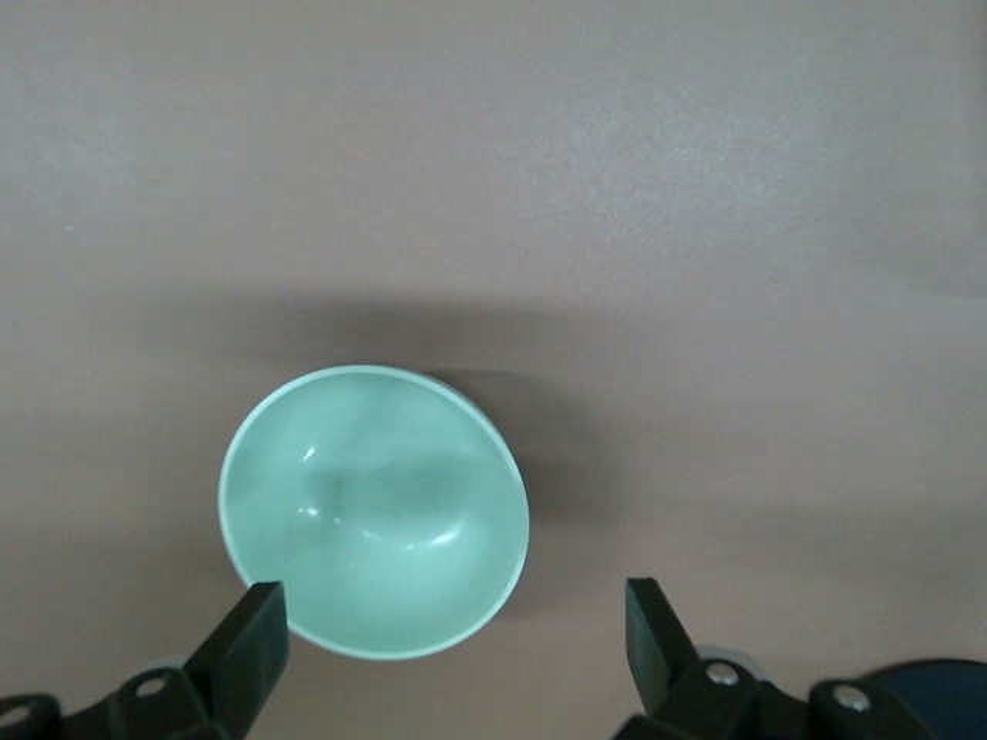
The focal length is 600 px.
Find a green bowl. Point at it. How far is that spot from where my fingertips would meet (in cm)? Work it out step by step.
Where the fingertips would meet: at (457, 589), depth ≈ 16.4 cm
Green bowl: at (372, 489), depth ≈ 30.3 cm
Ahead = object depth − fingertip depth = 30.3 − 16.4 = 13.9 cm
Right of the fingertips ≈ -5.2 cm
Down from the fingertips ≈ 0.0 cm
Straight-line distance = √(ahead² + right² + down²) = √(13.9² + (-5.2)² + 0.0²) = 14.8 cm
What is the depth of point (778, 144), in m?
0.252
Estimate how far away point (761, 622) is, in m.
0.300
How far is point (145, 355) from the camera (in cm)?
30.1
